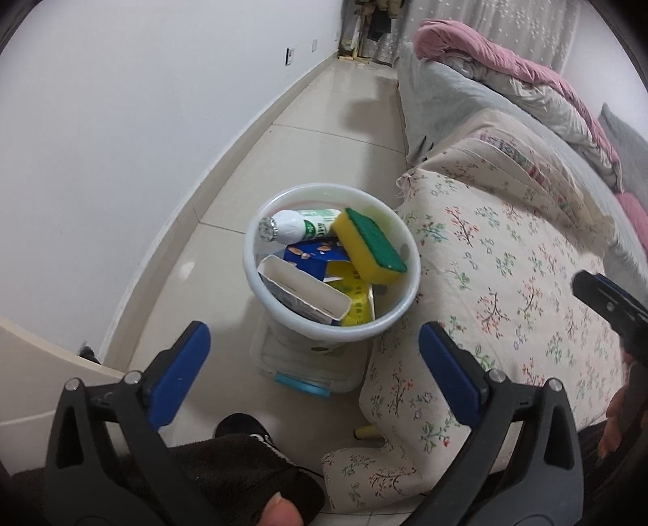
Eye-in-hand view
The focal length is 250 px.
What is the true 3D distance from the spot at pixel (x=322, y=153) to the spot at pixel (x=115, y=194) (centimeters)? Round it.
The distance is about 71 centimeters.
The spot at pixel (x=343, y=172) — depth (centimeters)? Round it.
Roughly 81 centimeters from the viewpoint.
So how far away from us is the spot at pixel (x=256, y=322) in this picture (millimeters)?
It's roughly 505 millimeters from the lens.
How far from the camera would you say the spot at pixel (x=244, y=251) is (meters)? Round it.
It's about 0.23 meters away.
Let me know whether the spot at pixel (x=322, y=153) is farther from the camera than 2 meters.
no
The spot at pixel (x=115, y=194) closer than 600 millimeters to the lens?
yes
